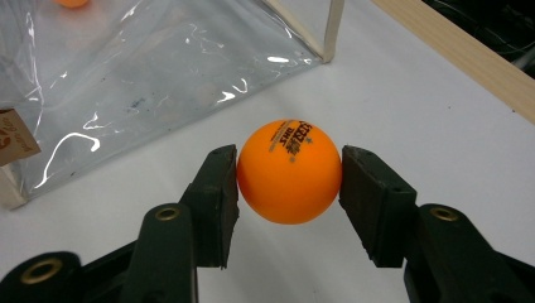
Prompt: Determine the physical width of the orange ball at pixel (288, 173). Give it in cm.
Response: 3.4cm.

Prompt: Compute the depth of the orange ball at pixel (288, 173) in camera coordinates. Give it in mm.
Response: 79mm.

